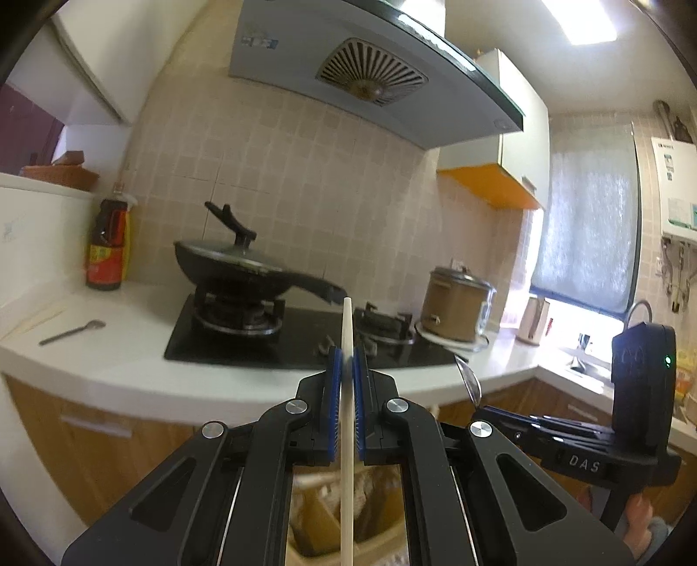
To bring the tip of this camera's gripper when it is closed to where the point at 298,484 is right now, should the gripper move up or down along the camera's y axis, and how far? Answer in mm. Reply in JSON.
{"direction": "down", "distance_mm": 121}

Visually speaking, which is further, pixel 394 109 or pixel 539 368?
pixel 394 109

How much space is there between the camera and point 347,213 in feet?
3.179

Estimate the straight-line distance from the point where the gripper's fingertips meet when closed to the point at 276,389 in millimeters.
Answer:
284

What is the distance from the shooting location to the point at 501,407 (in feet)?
2.391

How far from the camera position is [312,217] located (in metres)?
0.914

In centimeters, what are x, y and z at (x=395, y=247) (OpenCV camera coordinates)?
(19.6, -17.1, 109.7)

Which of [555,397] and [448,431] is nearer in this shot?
[448,431]

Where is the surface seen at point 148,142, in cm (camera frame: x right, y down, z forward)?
(-65.0, -47.5, 58.9)

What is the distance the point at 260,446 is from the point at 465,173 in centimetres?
123.6

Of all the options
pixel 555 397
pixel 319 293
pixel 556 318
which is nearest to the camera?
pixel 319 293

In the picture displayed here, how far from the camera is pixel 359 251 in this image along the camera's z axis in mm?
1026

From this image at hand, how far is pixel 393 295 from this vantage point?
3.753 ft

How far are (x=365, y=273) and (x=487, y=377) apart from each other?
620 mm

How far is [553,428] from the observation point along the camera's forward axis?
150mm

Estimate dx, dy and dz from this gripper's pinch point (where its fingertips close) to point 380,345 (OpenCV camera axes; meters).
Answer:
(0.083, 0.110, 0.545)

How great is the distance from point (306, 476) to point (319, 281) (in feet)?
0.847

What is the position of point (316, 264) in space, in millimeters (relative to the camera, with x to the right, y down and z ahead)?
(-116, -88, 958)

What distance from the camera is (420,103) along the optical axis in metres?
0.743

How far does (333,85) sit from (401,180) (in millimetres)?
484

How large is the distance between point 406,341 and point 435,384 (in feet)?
0.788

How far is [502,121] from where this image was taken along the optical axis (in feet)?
2.065

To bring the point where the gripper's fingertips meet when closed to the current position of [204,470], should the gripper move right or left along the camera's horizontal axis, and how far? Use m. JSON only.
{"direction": "left", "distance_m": 0.038}

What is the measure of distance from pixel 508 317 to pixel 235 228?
1.405 meters

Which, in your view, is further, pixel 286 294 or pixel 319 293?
pixel 286 294

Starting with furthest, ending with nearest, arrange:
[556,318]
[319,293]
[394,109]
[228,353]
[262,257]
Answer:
[556,318]
[394,109]
[262,257]
[228,353]
[319,293]

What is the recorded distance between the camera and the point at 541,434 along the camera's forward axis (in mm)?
112
